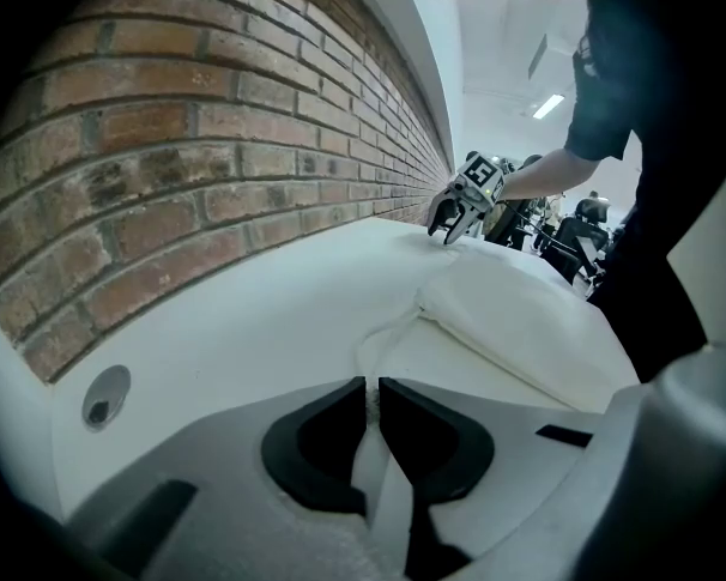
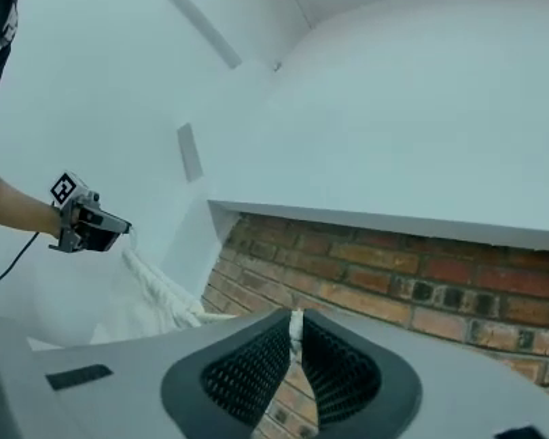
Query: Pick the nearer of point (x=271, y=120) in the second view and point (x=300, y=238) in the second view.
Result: Point (x=300, y=238) in the second view
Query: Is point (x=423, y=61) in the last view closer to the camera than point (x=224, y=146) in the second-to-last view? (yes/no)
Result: No
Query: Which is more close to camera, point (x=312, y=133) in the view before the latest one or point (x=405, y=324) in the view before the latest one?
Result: Point (x=405, y=324) in the view before the latest one
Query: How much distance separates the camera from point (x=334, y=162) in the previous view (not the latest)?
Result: 376mm
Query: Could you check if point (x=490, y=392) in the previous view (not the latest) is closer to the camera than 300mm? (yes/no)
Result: Yes
